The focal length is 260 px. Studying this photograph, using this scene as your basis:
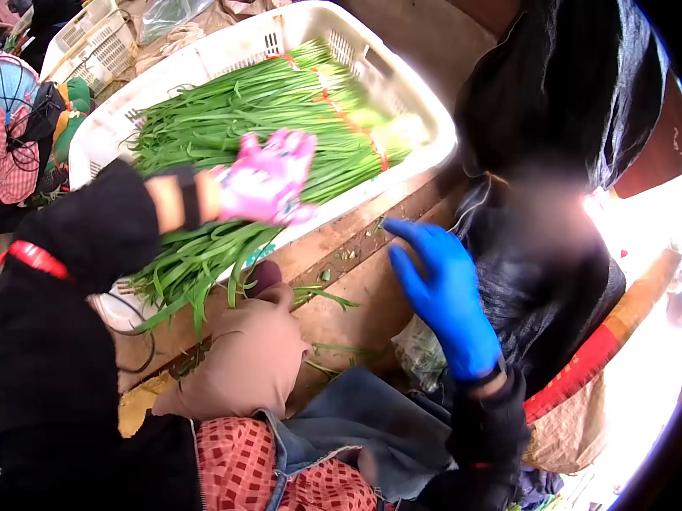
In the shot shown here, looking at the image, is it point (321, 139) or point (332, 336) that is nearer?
point (321, 139)

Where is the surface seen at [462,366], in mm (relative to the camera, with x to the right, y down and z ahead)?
(121, 108, 219)

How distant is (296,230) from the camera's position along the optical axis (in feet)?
1.061

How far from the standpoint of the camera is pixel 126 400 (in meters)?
0.568

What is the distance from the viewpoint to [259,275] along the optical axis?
606 mm

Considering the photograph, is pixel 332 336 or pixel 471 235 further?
pixel 332 336

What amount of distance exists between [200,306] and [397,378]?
0.577m

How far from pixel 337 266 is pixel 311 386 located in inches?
13.52

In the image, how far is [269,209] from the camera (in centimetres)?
23.6

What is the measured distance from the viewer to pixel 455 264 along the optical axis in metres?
0.234

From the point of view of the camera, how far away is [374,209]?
0.707 m

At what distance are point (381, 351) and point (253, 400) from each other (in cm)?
48.8

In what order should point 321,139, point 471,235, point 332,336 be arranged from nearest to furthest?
point 321,139 < point 471,235 < point 332,336

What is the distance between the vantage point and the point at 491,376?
212mm

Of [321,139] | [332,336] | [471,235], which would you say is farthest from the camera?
[332,336]

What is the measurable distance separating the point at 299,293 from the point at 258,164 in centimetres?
49.3

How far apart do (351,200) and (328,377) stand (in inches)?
20.27

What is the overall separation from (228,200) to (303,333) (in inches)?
20.86

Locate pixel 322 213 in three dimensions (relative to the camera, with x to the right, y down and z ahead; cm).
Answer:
(-2.3, -5.3, 32.9)

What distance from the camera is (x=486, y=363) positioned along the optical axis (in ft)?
0.705

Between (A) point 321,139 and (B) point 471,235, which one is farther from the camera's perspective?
(B) point 471,235

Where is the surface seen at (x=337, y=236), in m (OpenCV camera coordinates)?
(-0.008, -0.050, 0.691)

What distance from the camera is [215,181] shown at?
0.638 ft
